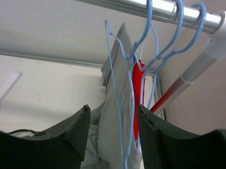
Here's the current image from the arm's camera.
Tell me the distance between the camera and the rail located at column 164, row 8.
[A] 0.13m [B] 0.33m [C] 0.21m
Answer:
A
How far back from the lens is the point at column 163, row 42?
[A] 0.65m [B] 1.31m
Answer:
A
The grey shirt located at column 112, row 123: less than 0.2m from camera?
[A] No [B] Yes
Answer:
A
What's the z-distance of the point at column 69, row 122 from the camera?
[A] 0.09m [B] 0.02m [C] 0.04m [D] 0.20m
Answer:
A
Can you tell me whether the point at column 178, row 74 or the point at column 163, row 163 is closer to the camera?
[A] the point at column 163, row 163 [B] the point at column 178, row 74
Answer:
A
The point at column 114, row 130: more than 0.2m from the lens or not?
[A] Yes [B] No
Answer:
A
Please report the distance between the lens and the point at column 144, row 145.
[A] 0.05m [B] 0.53m [C] 0.24m [D] 0.11m
Answer:
D
